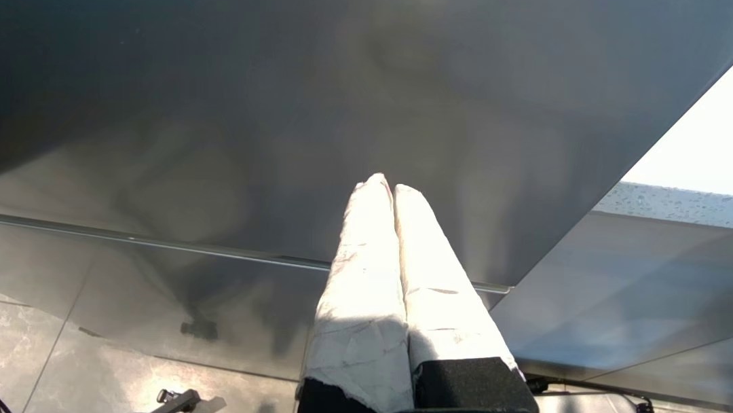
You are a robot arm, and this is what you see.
Can you measure the surface at x=143, y=370 to the surface at x=15, y=373 in inches?
11.3
Can you estimate how far the surface at x=265, y=128 is from the surface at x=425, y=126 in inches?
3.5
depth of the surface at x=162, y=18
Answer in inches.
7.7
Tell me how far into the scene the surface at x=425, y=126 sits, measured from the camera. Answer in inches.
9.1
Tell which is farther away: the surface at x=143, y=370 or the surface at x=343, y=144.
surface at x=143, y=370
Is the surface at x=15, y=373 more remote from the camera than the surface at x=265, y=128? (Y/N)
Y.
